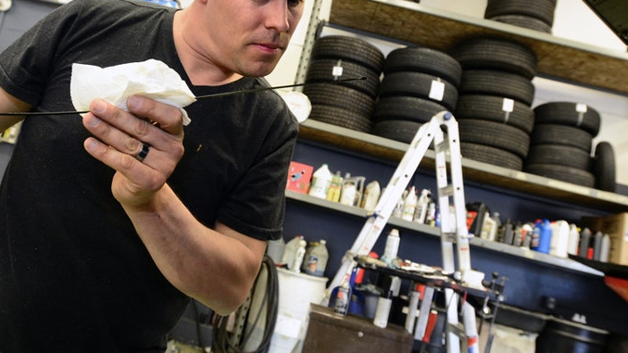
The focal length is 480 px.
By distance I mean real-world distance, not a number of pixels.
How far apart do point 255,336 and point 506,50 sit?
267 cm

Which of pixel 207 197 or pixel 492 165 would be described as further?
pixel 492 165

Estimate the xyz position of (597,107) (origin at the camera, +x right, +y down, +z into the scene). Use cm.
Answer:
(229, -57, 417)

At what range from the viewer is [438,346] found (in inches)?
128

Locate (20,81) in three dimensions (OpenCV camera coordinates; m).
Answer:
(-0.60, -0.19, 0.92)

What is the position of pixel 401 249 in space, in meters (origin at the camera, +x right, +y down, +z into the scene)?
(0.66, 0.57, 3.87)

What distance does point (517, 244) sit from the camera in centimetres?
356

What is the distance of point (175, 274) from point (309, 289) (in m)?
2.63

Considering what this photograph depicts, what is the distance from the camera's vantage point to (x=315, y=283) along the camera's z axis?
11.1 ft

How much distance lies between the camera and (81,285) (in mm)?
887

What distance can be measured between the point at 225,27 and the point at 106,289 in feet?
1.83

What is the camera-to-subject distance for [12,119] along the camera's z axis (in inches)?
42.5

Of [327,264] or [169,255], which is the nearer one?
[169,255]

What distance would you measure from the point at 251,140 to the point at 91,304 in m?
0.45

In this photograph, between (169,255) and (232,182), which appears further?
(232,182)

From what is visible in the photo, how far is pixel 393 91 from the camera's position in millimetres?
3416

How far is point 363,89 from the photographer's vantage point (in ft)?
11.3

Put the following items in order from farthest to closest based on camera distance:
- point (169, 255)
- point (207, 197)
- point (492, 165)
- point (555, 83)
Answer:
point (555, 83) → point (492, 165) → point (207, 197) → point (169, 255)

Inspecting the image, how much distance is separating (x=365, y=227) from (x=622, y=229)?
177cm

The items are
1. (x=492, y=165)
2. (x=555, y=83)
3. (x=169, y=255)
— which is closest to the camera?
(x=169, y=255)

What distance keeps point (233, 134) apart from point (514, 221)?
10.6 feet

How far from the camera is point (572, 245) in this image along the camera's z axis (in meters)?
3.54

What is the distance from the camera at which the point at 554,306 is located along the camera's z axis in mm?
3748
